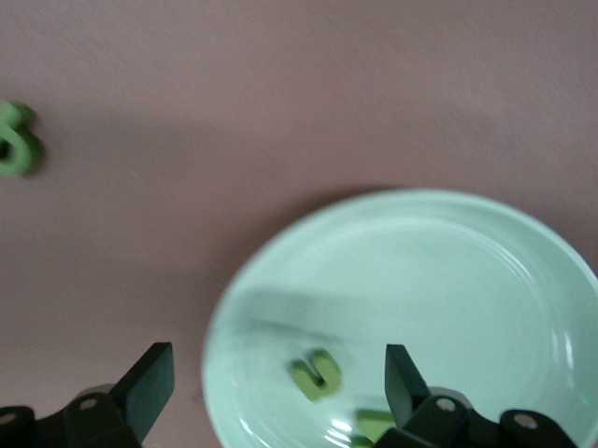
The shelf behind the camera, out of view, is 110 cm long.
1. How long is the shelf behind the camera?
The shelf is 110 cm long.
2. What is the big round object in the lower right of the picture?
A pale green plate
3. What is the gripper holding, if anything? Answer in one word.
Nothing
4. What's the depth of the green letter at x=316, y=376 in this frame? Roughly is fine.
20 cm
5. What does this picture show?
A pale green plate with small green pieces on it sits on a pinkish-brown surface, with another curvy green piece at the left edge and two black gripper fingers at the bottom.
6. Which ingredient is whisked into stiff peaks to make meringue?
Egg whites
